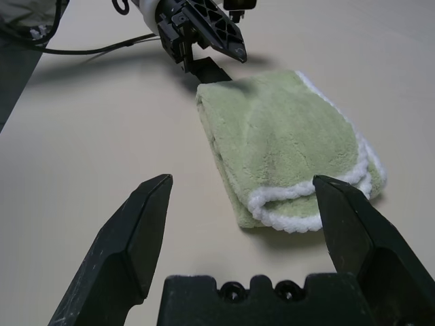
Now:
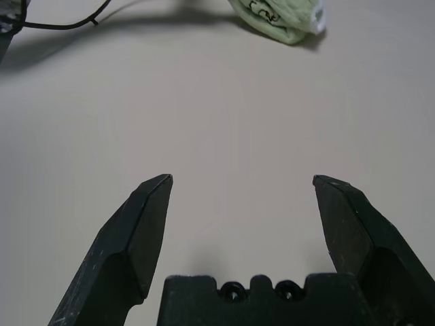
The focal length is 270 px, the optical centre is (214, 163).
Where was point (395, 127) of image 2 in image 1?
[406, 159]
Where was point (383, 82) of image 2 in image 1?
[393, 111]
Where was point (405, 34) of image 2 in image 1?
[415, 61]
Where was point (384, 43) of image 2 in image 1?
[394, 70]
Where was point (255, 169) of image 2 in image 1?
hidden
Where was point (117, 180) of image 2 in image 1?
hidden
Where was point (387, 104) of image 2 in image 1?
[397, 135]
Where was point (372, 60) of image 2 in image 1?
[382, 88]
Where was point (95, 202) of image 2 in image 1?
hidden
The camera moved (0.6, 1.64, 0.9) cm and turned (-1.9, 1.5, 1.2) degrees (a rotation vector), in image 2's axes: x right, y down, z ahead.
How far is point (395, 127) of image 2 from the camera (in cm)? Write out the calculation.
Same point in image 1: (406, 159)
Lens distortion: small
Corrected for the turn = (406, 159) rotated by (1.9, -1.5, -1.2) degrees = (396, 146)
Shift in y = 146 − 127 = 19 px
Pixels from centre = 146 − 163 = -17 px
Depth = (focal length × move down − pixels from centre × move ahead) / shift = (270 × 1.64 − (-17) × 0.9) / 19 = (442.8 − (-15.3)) / 19 = 458.1 / 19 = 24.1 cm
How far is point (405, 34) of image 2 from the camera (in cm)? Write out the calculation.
Same point in image 1: (415, 61)
Lens distortion: small
Corrected for the turn = (415, 61) rotated by (1.9, -1.5, -1.2) degrees = (405, 49)
Shift in y = 49 − 34 = 15 px
Pixels from centre = 49 − 163 = -114 px
Depth = (focal length × move down − pixels from centre × move ahead) / shift = (270 × 1.64 − (-114) × 0.9) / 15 = (442.8 − (-102.6)) / 15 = 545.4 / 15 = 36.4 cm
